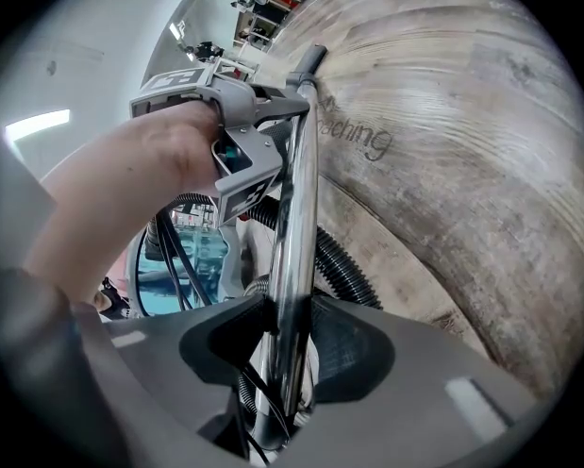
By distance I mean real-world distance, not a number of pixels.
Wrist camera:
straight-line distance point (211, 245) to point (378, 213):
384 millimetres
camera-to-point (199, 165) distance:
88 millimetres
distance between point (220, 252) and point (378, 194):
374 millimetres
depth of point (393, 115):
111 millimetres
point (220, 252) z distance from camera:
361 millimetres
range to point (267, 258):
344 millimetres
